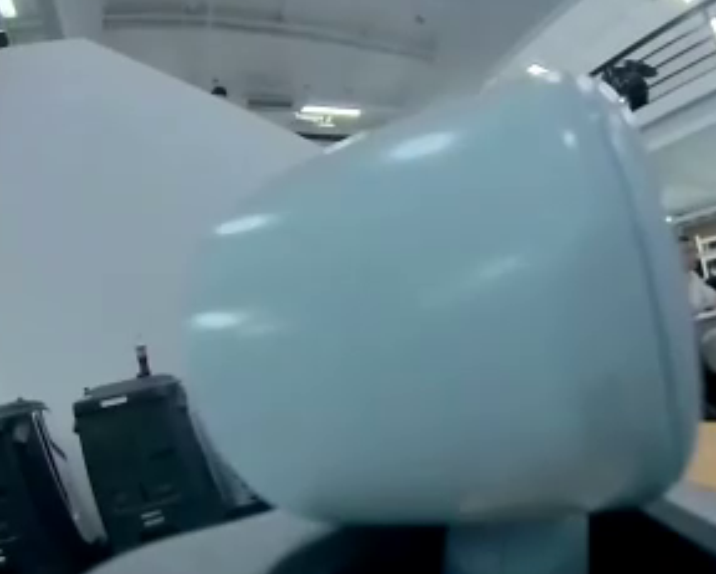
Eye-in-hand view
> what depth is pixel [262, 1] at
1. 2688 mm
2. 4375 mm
2
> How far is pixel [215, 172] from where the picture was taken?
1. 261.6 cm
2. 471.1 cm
1
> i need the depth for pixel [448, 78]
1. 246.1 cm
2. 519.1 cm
2
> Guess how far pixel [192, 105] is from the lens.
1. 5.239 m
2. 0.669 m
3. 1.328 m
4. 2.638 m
4
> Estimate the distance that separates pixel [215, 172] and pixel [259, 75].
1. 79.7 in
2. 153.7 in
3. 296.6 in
2
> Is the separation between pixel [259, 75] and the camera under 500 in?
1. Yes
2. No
1
